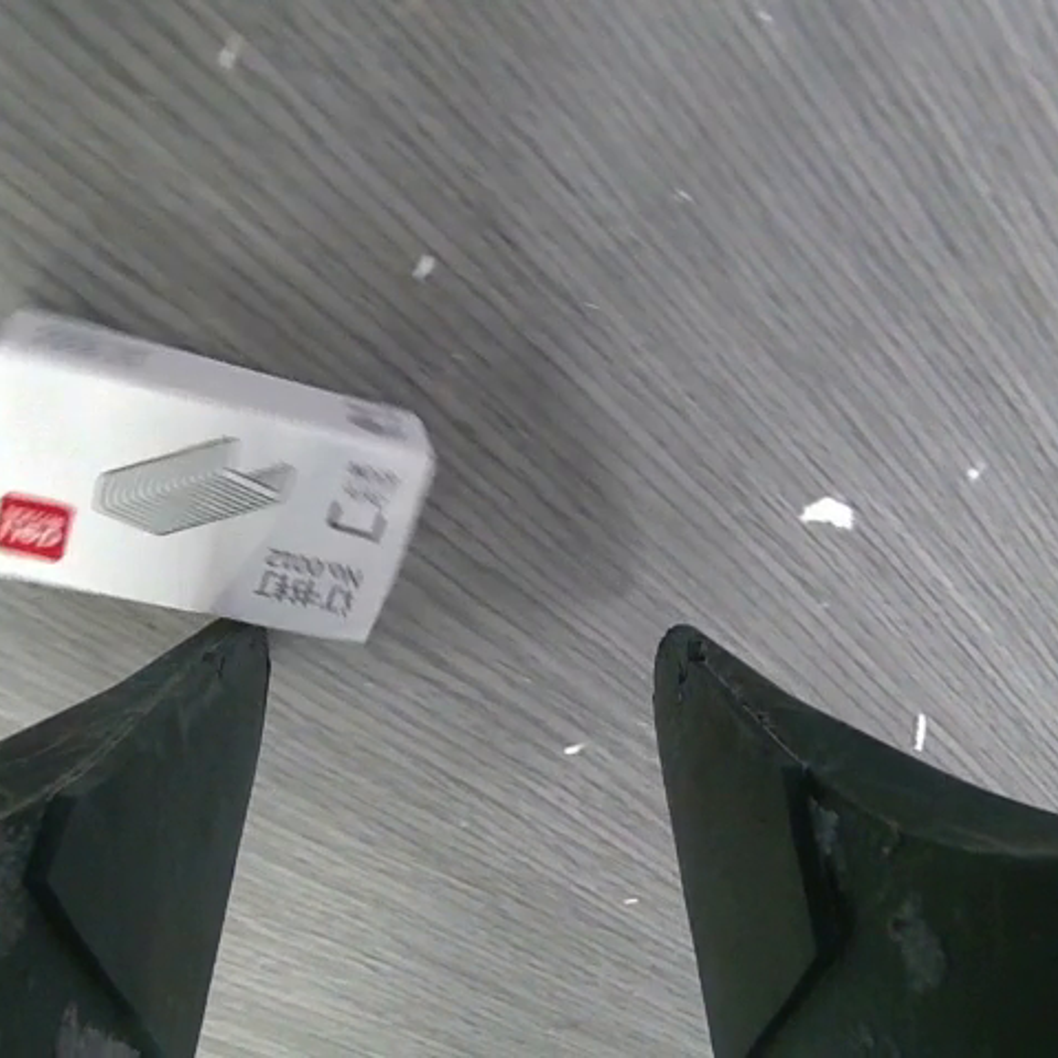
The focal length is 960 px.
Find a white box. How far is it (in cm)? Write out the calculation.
Position in the image: (179, 483)
Opposite edges: (170, 607), (214, 362)
Size in the image = √((214 - 170)² + (607 - 362)²) = 249 px
Physical size ≈ 3.3 cm
Distance from the camera = focal length · physical size / size in the image = 960 · 3.3 / 249 = 12.7 cm
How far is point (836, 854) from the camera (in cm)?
7.3
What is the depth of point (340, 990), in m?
0.20
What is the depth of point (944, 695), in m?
0.19
